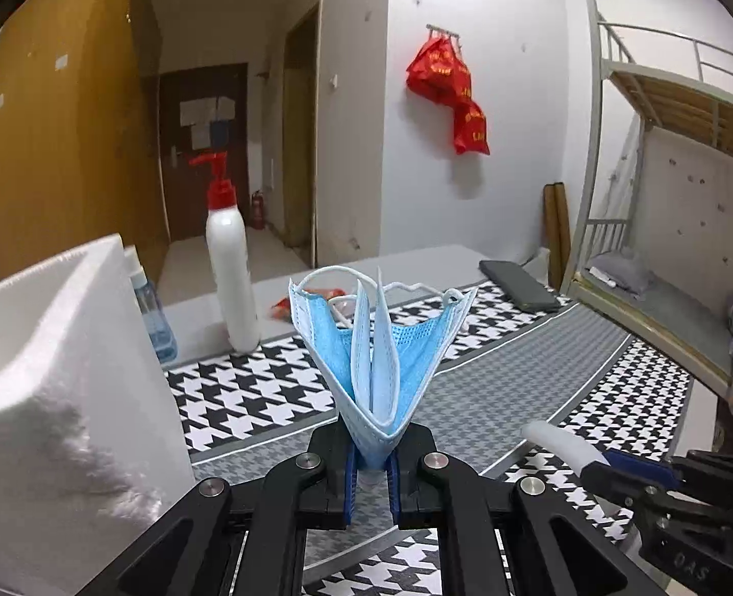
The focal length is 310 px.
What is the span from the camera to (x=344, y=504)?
6.5cm

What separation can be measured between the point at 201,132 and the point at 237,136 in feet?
1.432

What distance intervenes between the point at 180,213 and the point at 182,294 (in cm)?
166.8

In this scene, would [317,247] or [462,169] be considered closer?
[462,169]

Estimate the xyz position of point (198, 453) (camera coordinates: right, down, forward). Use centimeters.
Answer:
(-13.2, 11.9, 19.8)

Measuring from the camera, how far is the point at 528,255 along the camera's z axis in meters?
2.111

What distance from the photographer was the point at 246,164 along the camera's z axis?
10.814 ft

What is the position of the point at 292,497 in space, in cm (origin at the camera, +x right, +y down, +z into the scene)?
(-1.8, 4.7, 6.2)

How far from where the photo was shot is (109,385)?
86 millimetres

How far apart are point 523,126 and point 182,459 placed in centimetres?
213.6

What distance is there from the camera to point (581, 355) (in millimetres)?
313

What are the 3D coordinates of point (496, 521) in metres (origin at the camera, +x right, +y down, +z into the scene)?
(0.034, 0.057, 0.061)

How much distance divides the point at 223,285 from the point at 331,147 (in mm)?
1664

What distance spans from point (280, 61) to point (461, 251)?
2.763m

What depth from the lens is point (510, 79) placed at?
4.495ft

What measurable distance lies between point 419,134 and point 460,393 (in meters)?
1.332

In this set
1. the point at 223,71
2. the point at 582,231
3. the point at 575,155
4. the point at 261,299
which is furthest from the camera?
the point at 223,71

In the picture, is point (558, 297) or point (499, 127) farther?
point (499, 127)

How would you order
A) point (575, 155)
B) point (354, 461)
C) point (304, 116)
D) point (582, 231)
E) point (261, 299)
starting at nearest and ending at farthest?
1. point (354, 461)
2. point (261, 299)
3. point (582, 231)
4. point (575, 155)
5. point (304, 116)

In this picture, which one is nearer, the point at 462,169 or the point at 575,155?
the point at 462,169

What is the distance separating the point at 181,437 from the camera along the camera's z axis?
19.4 cm

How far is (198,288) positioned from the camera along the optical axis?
84.19 inches

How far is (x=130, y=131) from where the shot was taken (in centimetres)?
149.3
